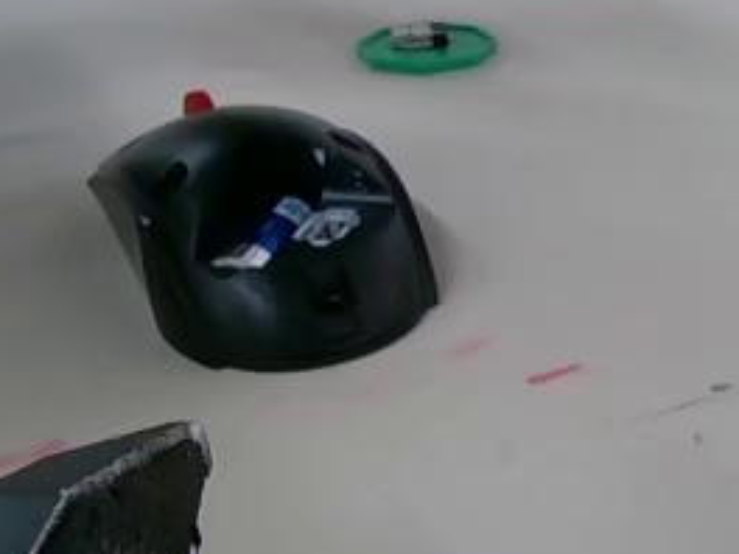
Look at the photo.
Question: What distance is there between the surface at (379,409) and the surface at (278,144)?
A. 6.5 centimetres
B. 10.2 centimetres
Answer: A.

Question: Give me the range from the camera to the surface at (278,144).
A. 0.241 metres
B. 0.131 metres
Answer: A.

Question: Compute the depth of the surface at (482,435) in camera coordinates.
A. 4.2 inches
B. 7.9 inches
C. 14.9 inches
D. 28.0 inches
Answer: B.

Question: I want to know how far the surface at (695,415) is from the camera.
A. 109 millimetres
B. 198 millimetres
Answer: B.

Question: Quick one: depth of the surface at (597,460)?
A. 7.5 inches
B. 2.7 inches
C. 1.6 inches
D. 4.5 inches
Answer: A.

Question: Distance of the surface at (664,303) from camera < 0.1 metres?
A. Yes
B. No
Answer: B.

